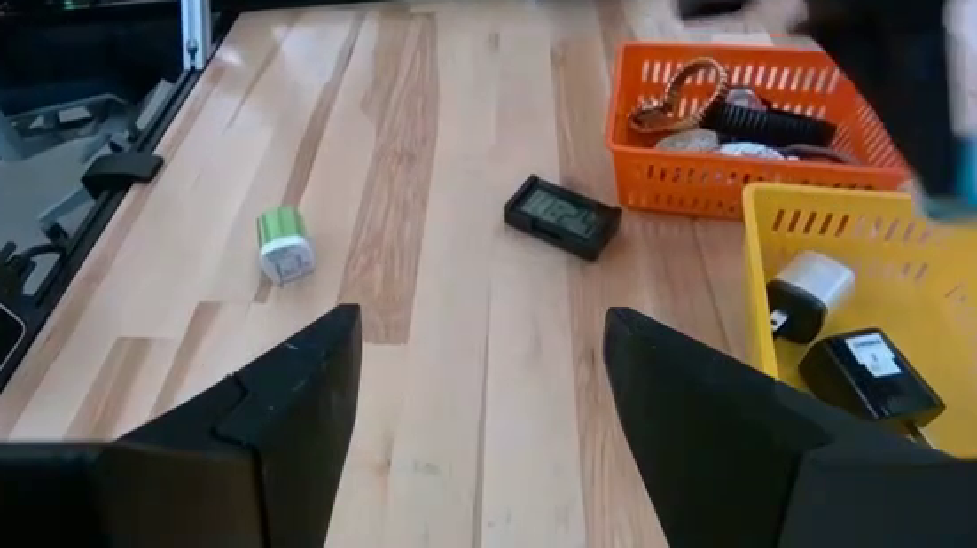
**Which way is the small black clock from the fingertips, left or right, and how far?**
Right 6.0 centimeters

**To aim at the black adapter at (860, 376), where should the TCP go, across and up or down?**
Right 16.7 centimeters, down 8.4 centimeters

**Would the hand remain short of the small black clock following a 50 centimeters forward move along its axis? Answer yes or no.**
No

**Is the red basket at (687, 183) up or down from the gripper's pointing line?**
Down

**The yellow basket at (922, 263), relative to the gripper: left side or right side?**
Right

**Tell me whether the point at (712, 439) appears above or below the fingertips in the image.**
Below

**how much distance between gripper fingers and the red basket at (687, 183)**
25.5 centimeters

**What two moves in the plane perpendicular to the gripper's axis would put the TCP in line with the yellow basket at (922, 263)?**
Right 23.4 centimeters, down 5.9 centimeters

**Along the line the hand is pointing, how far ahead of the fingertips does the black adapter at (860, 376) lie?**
10.5 centimeters

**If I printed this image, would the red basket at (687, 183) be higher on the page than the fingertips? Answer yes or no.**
Yes

